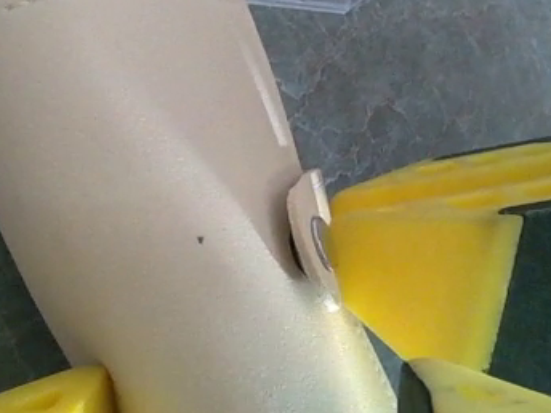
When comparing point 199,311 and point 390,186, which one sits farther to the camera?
point 390,186

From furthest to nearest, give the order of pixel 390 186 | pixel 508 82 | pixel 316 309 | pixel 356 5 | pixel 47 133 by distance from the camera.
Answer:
pixel 508 82, pixel 356 5, pixel 390 186, pixel 316 309, pixel 47 133

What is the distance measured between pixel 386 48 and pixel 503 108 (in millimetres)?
77

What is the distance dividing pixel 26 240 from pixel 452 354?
7.1 centimetres

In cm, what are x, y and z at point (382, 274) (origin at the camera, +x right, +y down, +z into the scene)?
(1.9, 1.2, 11.7)

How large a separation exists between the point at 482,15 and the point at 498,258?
7.27 inches

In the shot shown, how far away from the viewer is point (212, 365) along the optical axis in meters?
0.093

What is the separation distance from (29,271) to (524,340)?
0.079 metres

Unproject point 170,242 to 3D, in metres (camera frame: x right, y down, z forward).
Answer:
(-0.015, 0.005, 0.093)

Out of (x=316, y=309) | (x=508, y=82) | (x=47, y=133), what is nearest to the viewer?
(x=47, y=133)

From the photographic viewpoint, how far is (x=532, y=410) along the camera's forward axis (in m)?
0.076

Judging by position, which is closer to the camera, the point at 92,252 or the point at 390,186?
the point at 92,252

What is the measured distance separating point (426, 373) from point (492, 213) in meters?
0.031

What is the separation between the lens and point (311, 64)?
17.2 cm

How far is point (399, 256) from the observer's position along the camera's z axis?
11.4cm

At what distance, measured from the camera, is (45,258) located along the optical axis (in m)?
0.092

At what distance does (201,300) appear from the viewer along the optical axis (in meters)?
0.093

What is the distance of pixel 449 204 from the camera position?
0.118m

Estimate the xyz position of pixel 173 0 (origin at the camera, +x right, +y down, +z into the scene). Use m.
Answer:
(-0.017, -0.034, 0.102)

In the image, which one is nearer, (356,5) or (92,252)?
(92,252)

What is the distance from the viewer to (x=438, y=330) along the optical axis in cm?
11.0

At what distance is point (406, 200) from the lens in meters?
0.133

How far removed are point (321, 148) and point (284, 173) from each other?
5.3 centimetres
